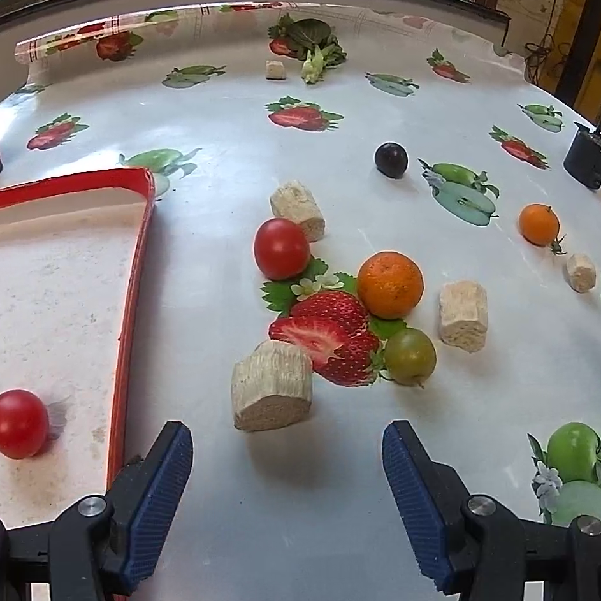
Q: Scanning sideways across the image, starting from which edge, right or left, would the red tomato located at (13,416) turn up later? Return JSON.
A: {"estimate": "right"}
Q: Is it wrong to say the red tomato located at (13,416) isn't to the right of the orange located at (389,287)? Return JSON.
A: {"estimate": "no"}
